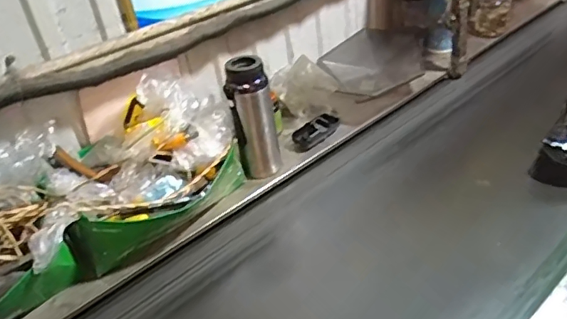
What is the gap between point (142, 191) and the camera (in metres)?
0.84

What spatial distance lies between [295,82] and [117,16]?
1.305 ft

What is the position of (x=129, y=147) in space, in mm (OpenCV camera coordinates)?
(-245, -20, 810)

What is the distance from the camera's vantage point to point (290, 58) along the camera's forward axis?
3.778ft

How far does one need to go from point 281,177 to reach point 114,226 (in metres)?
0.35

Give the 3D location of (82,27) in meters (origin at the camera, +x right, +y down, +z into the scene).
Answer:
(-0.322, -0.212, 0.818)

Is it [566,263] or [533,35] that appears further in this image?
[533,35]

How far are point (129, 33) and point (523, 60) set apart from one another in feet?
3.08

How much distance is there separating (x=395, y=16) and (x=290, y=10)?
29.7 centimetres

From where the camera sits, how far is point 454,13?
1.08 meters

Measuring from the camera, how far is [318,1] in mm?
1127

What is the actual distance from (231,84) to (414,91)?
1.610 feet

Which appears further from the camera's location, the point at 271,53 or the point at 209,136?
the point at 271,53

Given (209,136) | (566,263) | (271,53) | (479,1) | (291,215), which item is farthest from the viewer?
(479,1)

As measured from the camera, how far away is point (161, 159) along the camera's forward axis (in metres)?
0.88

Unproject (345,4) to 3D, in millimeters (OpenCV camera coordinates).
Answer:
(143, -360, 1184)

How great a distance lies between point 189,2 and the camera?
3.004 feet

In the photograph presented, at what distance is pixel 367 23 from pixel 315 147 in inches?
16.45

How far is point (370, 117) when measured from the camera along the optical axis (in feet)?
3.72

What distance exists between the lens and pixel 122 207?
802 millimetres

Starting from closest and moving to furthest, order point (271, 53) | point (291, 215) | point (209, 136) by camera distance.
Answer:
point (209, 136)
point (291, 215)
point (271, 53)

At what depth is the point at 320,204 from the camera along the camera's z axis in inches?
40.60

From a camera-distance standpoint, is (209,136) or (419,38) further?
(419,38)
